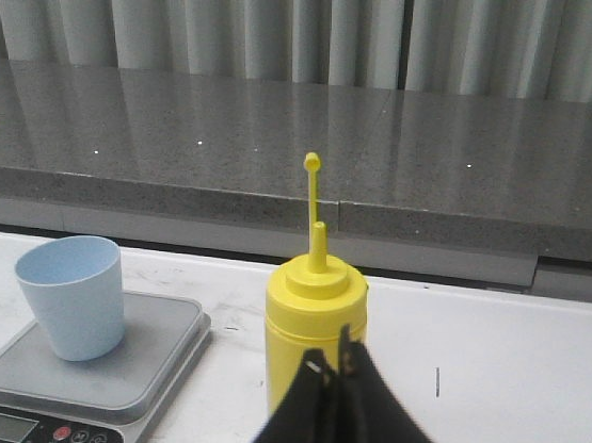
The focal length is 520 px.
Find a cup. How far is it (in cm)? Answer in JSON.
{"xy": [65, 263], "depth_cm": 43.2}
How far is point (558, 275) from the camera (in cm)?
59.5
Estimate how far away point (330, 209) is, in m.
0.59
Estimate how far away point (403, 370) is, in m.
0.49
